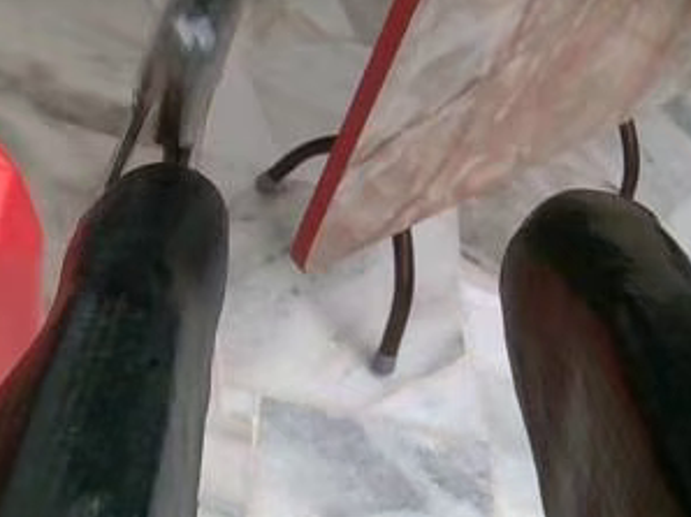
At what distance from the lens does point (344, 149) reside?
0.712 metres

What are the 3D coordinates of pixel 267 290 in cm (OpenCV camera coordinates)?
(-9.1, 3.7, 108.5)

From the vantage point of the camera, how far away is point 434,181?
88.8 centimetres

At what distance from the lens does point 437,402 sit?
107.1 centimetres

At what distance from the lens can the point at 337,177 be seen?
73.3 cm

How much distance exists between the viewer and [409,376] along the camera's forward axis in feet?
3.540

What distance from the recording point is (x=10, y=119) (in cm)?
111.7

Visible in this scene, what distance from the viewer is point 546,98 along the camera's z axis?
0.944 metres

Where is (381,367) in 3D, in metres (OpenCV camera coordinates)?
(0.039, 0.122, 1.073)

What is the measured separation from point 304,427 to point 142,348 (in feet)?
3.084

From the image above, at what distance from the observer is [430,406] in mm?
1063

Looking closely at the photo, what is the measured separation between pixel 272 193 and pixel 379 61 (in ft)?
1.816

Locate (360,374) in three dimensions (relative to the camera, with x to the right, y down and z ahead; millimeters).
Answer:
(15, 128, 1059)

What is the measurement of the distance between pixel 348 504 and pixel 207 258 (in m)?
0.907

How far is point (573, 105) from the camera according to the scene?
1.022 metres
